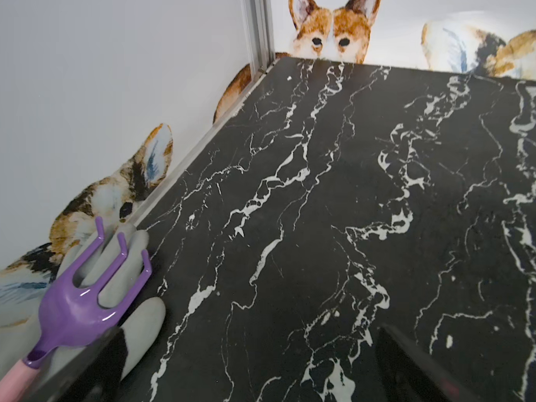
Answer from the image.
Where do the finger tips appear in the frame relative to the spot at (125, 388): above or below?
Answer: above
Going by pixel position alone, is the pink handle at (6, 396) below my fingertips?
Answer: yes
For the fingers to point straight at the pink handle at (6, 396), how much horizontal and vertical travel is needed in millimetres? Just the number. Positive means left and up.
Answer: (173, -110)
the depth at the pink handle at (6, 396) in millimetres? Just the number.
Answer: 181
